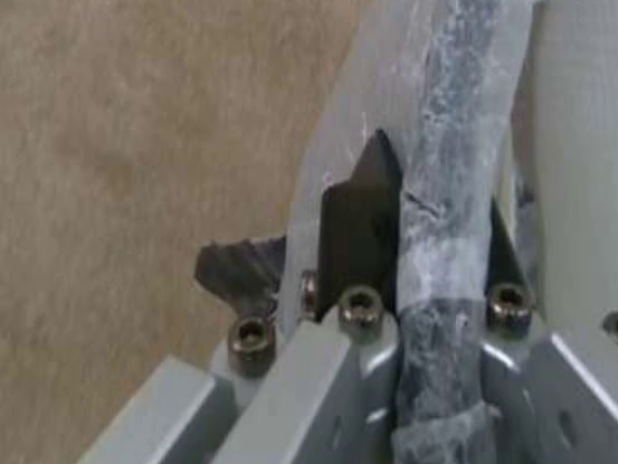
camera depth of the surface at (16, 201): 0.461 m
camera depth of the surface at (146, 271): 0.445 m
camera depth of the surface at (272, 143): 0.482 m
camera depth of the surface at (93, 155): 0.476 m
